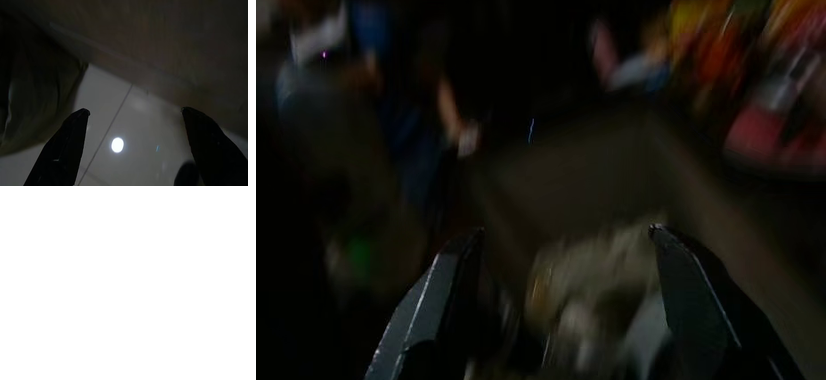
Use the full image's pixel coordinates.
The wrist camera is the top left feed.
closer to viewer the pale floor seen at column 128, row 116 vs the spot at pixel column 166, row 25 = The spot at pixel column 166, row 25.
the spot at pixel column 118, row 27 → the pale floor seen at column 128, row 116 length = 0.43 m.
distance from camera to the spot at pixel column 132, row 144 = 0.64 m.
